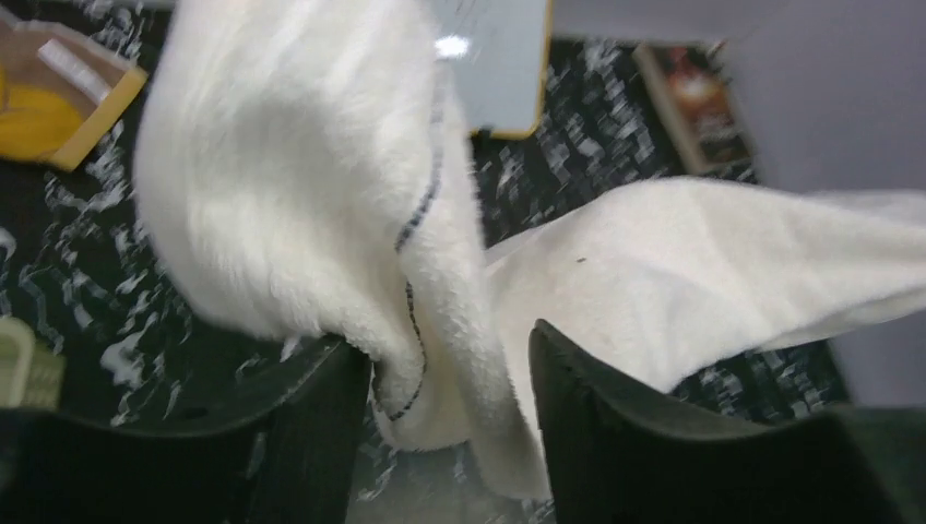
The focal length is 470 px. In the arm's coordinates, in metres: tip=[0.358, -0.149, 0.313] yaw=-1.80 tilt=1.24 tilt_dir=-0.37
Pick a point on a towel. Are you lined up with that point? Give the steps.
Towel: at (307, 202)
Spot straight below the gripper: (448, 326)
Offset right in the image ≈ -0.046 m
Offset up in the image ≈ 0.027 m
Image right, in the arm's axes = (cos(yaw), sin(yaw)) = (cos(-1.80), sin(-1.80)) = (-0.227, -0.974)
Image up, in the arm's axes = (-sin(yaw), cos(yaw)) = (0.974, -0.227)
Move = offset right * image right + offset up * image up = -0.046 * (-0.227, -0.974) + 0.027 * (0.974, -0.227) = (0.037, 0.039) m
Goal = tip + move = (0.358, -0.149) + (0.037, 0.039) = (0.395, -0.110) m
Length of the move = sqrt(0.037^2 + 0.039^2) = 0.054 m
Lined up (within 0.02 m)? 0.054 >= 0.02, so no
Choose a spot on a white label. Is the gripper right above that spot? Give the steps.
White label: at (59, 59)
Spot straight below the gripper: (448, 326)
Offset right in the image ≈ -0.247 m
Offset up in the image ≈ 0.258 m
Image right, in the arm's axes = (cos(yaw), sin(yaw)) = (cos(-1.80), sin(-1.80)) = (-0.227, -0.974)
Image up, in the arm's axes = (-sin(yaw), cos(yaw)) = (0.974, -0.227)
Move = offset right * image right + offset up * image up = -0.247 * (-0.227, -0.974) + 0.258 * (0.974, -0.227) = (0.307, 0.182) m
Goal = tip + move = (0.358, -0.149) + (0.307, 0.182) = (0.665, 0.033) m
Length of the move = sqrt(0.307^2 + 0.182^2) = 0.357 m
Lined up (within 0.02 m)? 0.357 >= 0.02, so no
